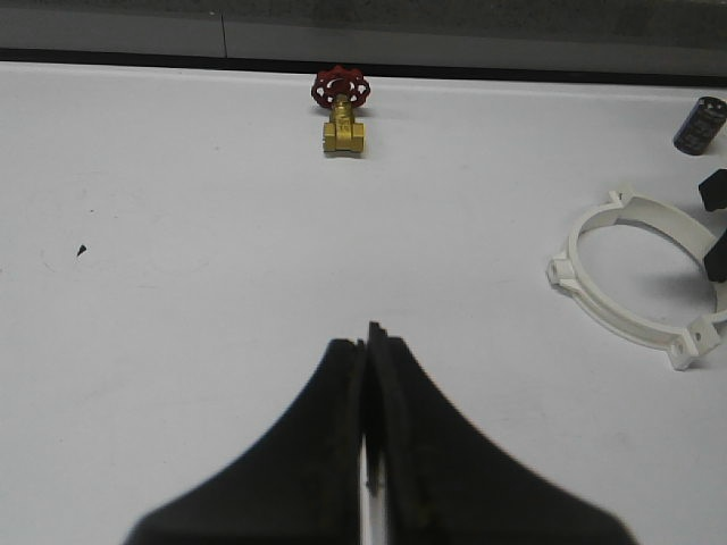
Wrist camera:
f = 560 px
how far away is the dark cylinder at pixel 701,123 from the camera in this shot
A) 25.8 cm
B) 49.6 cm
B) 49.6 cm

Under 90 cm from the camera, the spot at 514,293?
A) No
B) Yes
B) Yes

Taking the spot at 1,442 as the reference, how far behind it is the spot at 105,119 in depth?
A) 33.2 cm
B) 18.1 cm
B) 18.1 cm

Depth estimate for the spot at 151,361, please.
A) 17.1 cm
B) 8.6 cm
C) 4.3 cm
D) 34.0 cm
D) 34.0 cm

farther from camera: the spot at 264,111 or the spot at 7,362?
A) the spot at 264,111
B) the spot at 7,362
A) the spot at 264,111

How far is the spot at 266,112 from me, looking through this camera?
A) 25.3 cm
B) 51.2 cm
B) 51.2 cm

What is the true 3D distance from the dark cylinder at pixel 701,123 to the spot at 1,442?
A) 80.1 cm
B) 57.1 cm
B) 57.1 cm

